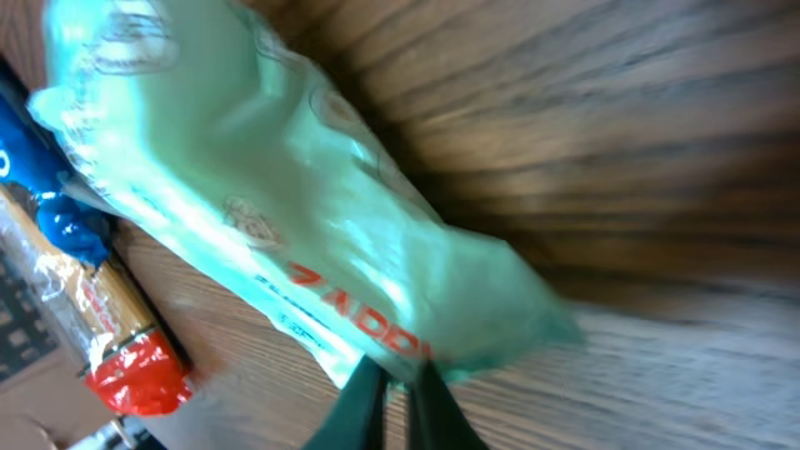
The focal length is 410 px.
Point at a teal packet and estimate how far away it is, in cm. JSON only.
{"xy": [215, 138], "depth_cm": 8.2}
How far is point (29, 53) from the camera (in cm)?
23.7
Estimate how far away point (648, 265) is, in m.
0.077
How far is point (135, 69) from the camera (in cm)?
7.8
